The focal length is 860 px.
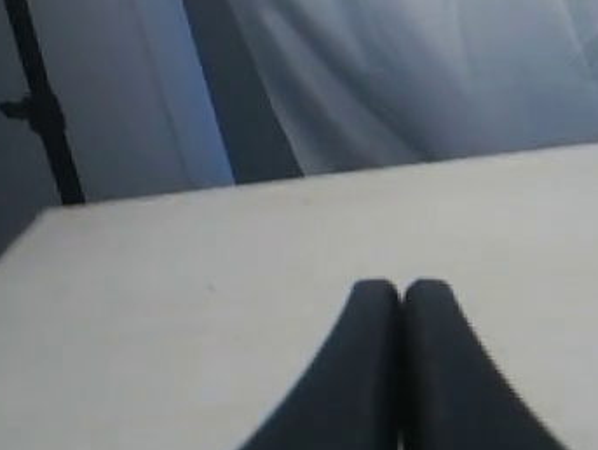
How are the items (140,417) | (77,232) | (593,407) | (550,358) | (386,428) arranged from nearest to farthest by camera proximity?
(386,428), (593,407), (550,358), (140,417), (77,232)

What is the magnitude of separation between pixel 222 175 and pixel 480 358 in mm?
1040

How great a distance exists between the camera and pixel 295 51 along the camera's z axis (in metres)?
0.953

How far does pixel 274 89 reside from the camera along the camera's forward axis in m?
1.011

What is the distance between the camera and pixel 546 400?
0.451 metres

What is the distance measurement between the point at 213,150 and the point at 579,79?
486mm

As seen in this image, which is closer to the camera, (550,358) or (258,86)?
(550,358)

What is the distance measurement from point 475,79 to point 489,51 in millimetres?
33

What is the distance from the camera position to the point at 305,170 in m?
1.073

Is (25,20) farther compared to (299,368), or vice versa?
(25,20)

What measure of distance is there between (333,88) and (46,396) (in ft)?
1.706

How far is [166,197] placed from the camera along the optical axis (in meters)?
0.771

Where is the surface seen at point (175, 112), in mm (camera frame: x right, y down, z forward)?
(-154, -141, 1084)

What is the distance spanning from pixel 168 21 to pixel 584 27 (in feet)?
1.594

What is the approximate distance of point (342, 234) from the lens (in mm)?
646

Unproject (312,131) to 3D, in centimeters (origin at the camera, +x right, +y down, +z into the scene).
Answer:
(1.6, -11.1, 102.8)

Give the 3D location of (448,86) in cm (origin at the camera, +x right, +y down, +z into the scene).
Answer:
(15.2, -14.0, 85.7)

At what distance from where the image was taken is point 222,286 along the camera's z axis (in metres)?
0.619

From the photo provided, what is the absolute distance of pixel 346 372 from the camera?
0.301 feet

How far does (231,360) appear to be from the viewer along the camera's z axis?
0.542 m

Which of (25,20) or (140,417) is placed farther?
(25,20)

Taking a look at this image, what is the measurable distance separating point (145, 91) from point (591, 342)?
28.09 inches

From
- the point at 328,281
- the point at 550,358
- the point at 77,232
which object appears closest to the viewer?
the point at 550,358
